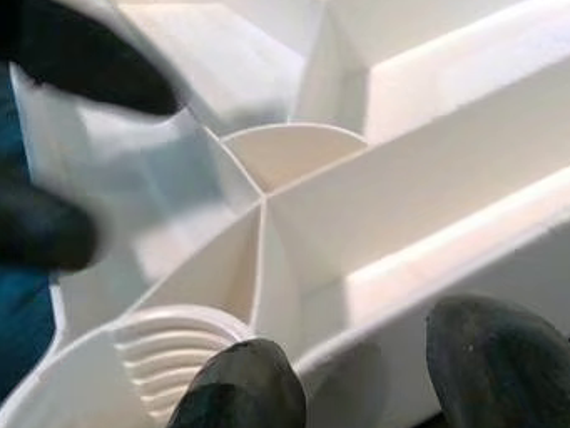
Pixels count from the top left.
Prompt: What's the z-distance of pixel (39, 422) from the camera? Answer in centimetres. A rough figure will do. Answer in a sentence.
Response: I'd estimate 11 cm.

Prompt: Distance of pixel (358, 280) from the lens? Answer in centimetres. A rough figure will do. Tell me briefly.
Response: About 16 cm.

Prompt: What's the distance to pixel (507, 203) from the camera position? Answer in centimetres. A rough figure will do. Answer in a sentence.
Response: Its depth is about 16 cm.

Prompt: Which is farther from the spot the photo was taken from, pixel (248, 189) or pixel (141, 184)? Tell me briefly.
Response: Probably pixel (141, 184).

